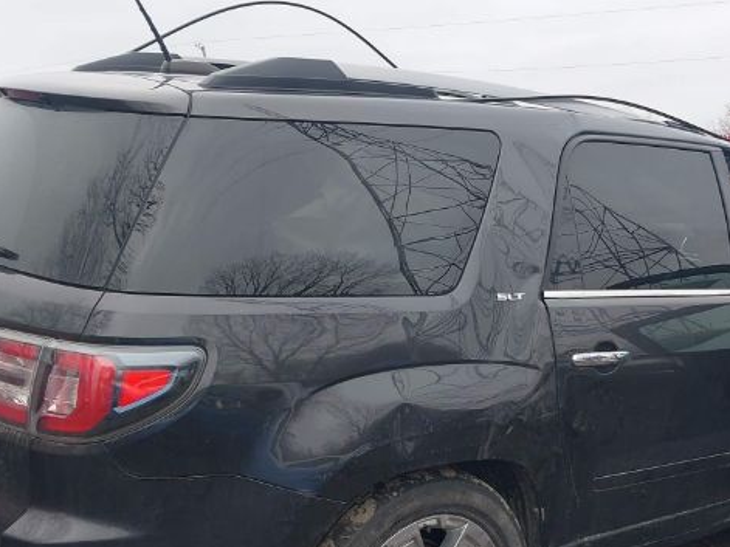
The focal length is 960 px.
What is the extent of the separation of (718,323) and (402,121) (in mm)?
1338

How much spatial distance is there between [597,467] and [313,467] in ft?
3.43

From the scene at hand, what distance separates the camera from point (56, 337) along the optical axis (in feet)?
7.10

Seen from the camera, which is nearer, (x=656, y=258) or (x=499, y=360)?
(x=499, y=360)

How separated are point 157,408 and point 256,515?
0.34 meters

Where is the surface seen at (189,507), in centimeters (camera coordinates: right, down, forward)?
(-39, 52, 217)

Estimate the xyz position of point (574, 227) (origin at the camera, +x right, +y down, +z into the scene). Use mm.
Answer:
(634, -142, 2885)

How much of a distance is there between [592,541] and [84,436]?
163 cm

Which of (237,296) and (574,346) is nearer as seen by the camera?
(237,296)

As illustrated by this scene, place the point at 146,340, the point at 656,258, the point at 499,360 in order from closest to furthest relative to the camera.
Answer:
the point at 146,340 < the point at 499,360 < the point at 656,258

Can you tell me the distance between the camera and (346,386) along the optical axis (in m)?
2.32

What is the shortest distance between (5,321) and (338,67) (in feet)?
3.67

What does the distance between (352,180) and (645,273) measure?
3.53 ft

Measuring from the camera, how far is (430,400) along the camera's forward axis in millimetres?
2426

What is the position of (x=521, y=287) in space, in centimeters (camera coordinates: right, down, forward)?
(44, 4, 268)

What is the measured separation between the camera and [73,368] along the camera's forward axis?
2.13m

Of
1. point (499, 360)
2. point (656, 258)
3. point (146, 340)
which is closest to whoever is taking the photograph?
point (146, 340)

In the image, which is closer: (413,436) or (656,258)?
(413,436)

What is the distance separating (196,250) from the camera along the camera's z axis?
226 cm

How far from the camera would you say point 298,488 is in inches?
87.9

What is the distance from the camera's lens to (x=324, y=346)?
2.31m

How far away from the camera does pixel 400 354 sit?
7.92 feet

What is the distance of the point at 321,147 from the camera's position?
2495mm
